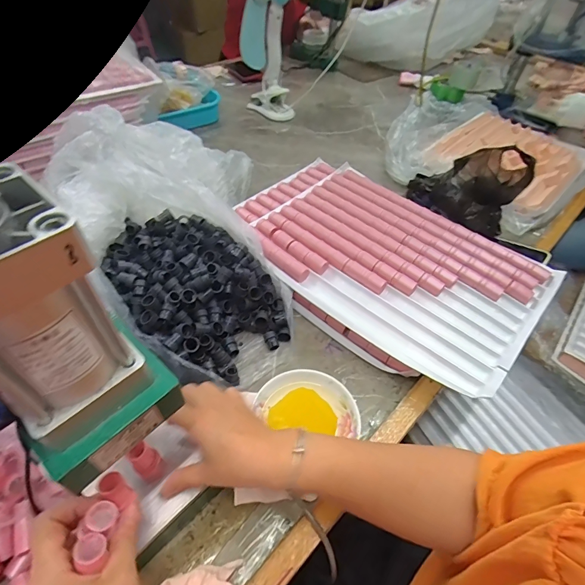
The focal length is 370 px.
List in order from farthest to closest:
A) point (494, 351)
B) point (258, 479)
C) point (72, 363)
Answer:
point (494, 351), point (258, 479), point (72, 363)

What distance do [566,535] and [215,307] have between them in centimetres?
45.1

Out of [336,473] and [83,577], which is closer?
[83,577]

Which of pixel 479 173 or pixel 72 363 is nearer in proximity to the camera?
pixel 72 363

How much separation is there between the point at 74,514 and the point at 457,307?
513 millimetres

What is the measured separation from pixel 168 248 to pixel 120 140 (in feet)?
0.712

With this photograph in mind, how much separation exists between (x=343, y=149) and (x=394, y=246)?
1.606 feet

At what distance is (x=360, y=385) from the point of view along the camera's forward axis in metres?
0.520

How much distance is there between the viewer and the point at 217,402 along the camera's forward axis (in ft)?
1.245

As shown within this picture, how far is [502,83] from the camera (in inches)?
46.09

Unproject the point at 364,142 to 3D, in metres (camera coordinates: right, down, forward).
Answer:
(0.196, -0.412, 1.005)

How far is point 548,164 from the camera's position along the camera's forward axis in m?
0.852

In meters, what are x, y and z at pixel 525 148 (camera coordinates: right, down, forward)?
(0.562, -0.348, 0.885)

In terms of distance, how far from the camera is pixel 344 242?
60.8cm

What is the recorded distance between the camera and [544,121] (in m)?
1.087

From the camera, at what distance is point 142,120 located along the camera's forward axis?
0.766 m

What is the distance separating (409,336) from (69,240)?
0.437 meters

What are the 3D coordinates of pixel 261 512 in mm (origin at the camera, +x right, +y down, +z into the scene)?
(-35, 248, 413)

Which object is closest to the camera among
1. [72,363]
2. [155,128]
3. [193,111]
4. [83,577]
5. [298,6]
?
[72,363]

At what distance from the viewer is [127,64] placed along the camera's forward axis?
0.721 m

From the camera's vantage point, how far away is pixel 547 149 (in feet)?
2.846

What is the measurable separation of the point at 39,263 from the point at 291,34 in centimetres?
158.1

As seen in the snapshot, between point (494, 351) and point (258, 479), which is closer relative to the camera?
point (258, 479)
